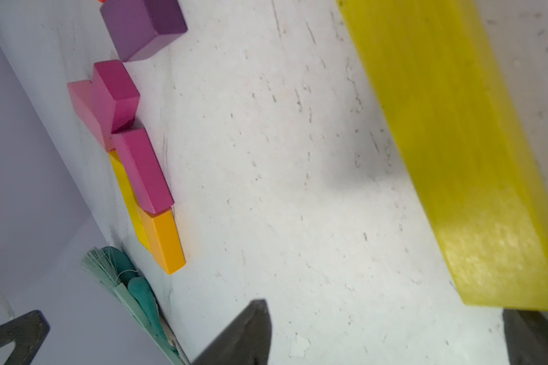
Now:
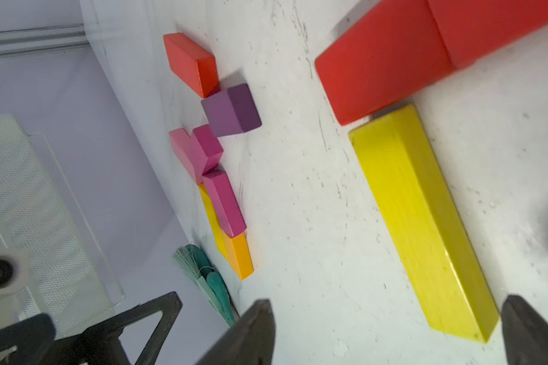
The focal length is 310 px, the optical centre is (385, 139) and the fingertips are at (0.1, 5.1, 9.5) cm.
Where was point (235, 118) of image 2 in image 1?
[145, 13]
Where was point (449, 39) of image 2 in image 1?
out of view
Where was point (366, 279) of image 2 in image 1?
[337, 233]
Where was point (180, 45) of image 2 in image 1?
out of view
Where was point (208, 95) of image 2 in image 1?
out of view
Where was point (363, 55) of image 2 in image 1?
out of view
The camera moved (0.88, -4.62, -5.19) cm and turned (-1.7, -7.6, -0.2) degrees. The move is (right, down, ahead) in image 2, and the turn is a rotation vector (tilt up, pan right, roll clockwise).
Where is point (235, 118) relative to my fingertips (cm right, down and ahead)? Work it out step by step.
In image 1: (145, 13)
Lens distortion: small
Without the rotation = (145, 13) rotated by (1.7, 7.6, 0.2) degrees = (203, 13)
Parallax in y = 13 - 118 = -105 px
Pixels from centre = 13 - 139 = -126 px
Depth = (focal length * move down - pixels from centre * move ahead) / parallax = (310 * (-4.62) - (-126) * (-5.19)) / (-105) = (-1432.2 - 653.94) / (-105) = -2086.14 / (-105) = 19.9 cm
Right of the camera = (x - centre x) * depth / focal length = (235 - 385) * 19.9 / 310 = -9.6 cm
Down from the camera = (y - centre y) * depth / focal length = (118 - 139) * 19.9 / 310 = -1.3 cm
Offset = (right, down, depth) - fingertips = (-9.6, -1.3, 19.9) - (0.1, 5.1, 9.5) = (-9.7, -6.4, 10.4) cm
Between the fingers? no
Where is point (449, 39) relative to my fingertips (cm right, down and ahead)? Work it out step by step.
In image 1: out of view, so can't triangulate
Depth by eye ~ 8.6 cm
Right of the camera ~ 1.8 cm
Down from the camera ~ -2.6 cm
Offset = (right, down, depth) - fingertips = (1.8, -2.6, 8.6) - (0.1, 5.1, 9.5) = (1.7, -7.7, -0.9) cm
Between the fingers? no
